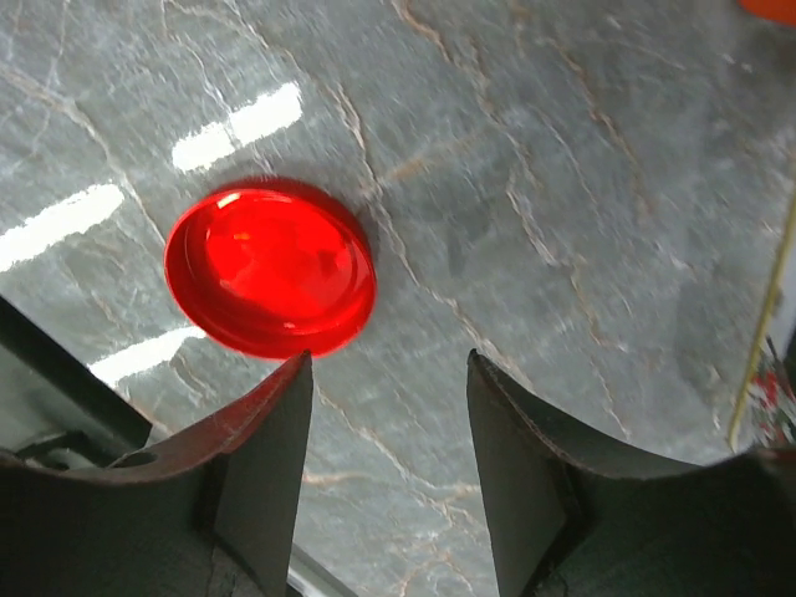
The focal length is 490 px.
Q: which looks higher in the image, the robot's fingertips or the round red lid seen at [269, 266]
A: the round red lid seen at [269, 266]
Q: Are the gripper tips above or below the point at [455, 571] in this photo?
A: above
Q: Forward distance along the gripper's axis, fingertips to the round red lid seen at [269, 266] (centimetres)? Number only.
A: 3.2
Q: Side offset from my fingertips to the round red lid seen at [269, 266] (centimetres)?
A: 4.0 left
